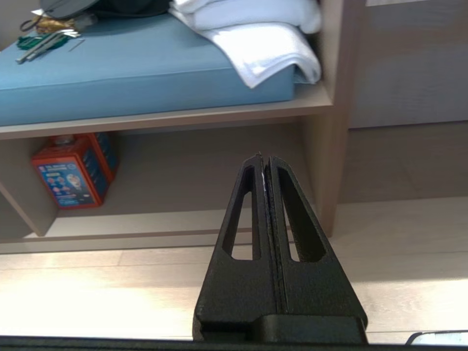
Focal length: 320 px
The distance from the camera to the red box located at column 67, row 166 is 863 millimetres.
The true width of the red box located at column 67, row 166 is 157 millimetres.
